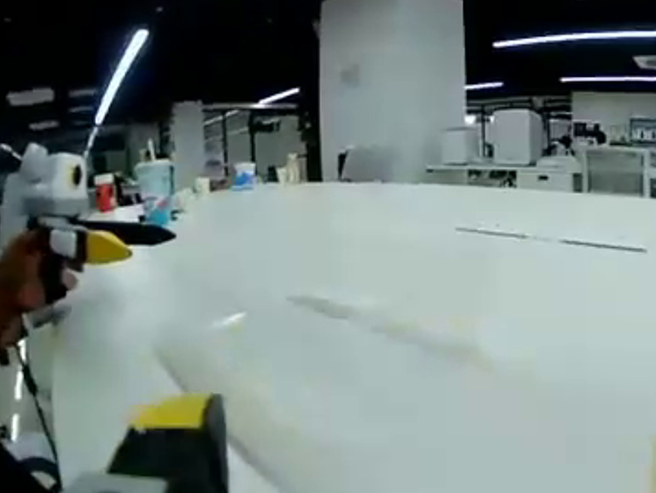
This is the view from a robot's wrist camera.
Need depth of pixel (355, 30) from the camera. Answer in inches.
126.4in
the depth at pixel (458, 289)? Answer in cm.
34.1cm
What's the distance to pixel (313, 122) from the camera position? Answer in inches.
164.5in
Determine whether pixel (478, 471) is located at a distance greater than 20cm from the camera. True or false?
False
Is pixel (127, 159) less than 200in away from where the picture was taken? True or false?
False
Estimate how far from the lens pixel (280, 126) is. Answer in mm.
6235mm
